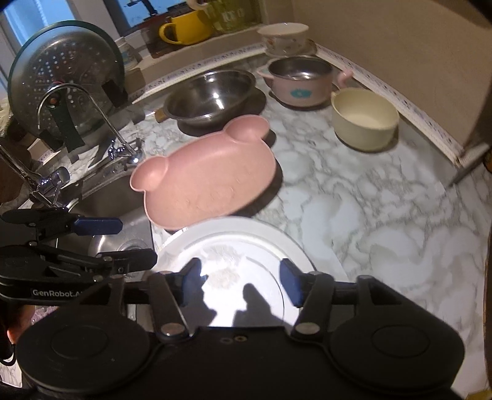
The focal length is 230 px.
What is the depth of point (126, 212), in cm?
53.8
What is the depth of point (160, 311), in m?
0.064
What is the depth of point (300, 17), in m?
0.398
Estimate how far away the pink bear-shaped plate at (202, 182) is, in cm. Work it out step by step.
True size ≈ 19.6 cm
Edges: (144, 207), (270, 149)
Size in the image = √((270 − 144)² + (207 − 149)²) = 139 px
Depth = focal length × true size / size in the image = 230 × 19.6 / 139 = 32.4 cm
